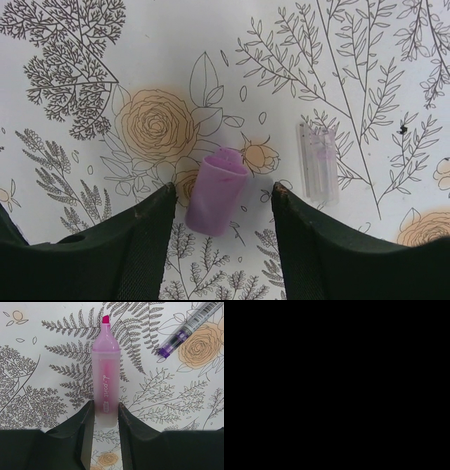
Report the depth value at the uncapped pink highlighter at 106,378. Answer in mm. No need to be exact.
About 121mm.
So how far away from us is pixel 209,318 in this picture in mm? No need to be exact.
About 127mm.
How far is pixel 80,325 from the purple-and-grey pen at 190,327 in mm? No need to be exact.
About 90mm.
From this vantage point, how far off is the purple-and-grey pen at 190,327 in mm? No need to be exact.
About 120mm.
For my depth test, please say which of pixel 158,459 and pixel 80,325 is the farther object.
Pixel 80,325.
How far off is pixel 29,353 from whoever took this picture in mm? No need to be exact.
About 128mm.
